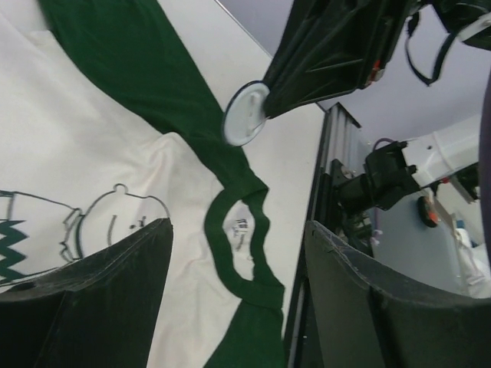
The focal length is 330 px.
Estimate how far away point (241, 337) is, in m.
0.36
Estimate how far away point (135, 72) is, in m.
0.42
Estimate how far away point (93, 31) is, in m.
0.40
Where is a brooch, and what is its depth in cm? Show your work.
Position in the image: (246, 113)
Endpoints: (242, 145), (249, 82)
Size in pixels = sqrt((249 - 242)**2 + (145 - 82)**2) = 63 px
Real size ~ 4.1 cm
Depth = focal length * real size / size in pixels = 330 * 4.1 / 63 = 21.5 cm
